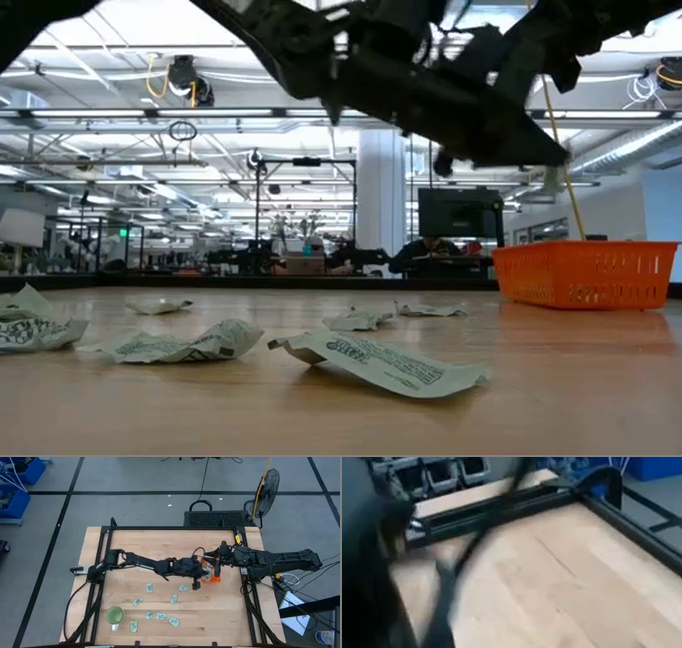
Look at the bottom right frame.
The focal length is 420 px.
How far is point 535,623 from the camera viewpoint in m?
0.50

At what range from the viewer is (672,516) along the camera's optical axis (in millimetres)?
2349

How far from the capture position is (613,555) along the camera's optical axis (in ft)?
2.01

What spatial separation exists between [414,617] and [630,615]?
0.27 meters

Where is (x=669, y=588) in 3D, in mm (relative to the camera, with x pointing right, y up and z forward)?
(196, -47, 531)

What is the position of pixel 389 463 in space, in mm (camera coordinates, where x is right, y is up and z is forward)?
(-616, 444, 2157)

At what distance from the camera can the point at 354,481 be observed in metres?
0.15

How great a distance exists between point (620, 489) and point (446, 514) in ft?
1.02

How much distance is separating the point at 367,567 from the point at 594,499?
621 millimetres

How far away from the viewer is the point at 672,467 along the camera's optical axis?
8.957 ft

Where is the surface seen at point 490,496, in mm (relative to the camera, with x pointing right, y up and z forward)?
(-42, 102, 806)

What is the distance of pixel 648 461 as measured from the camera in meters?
2.67

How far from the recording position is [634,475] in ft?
9.16

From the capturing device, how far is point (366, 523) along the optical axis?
0.14m

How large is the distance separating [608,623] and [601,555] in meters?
0.15

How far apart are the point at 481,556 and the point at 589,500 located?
218 millimetres

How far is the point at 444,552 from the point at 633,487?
224.3 centimetres

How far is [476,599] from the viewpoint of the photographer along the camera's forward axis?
1.832 ft
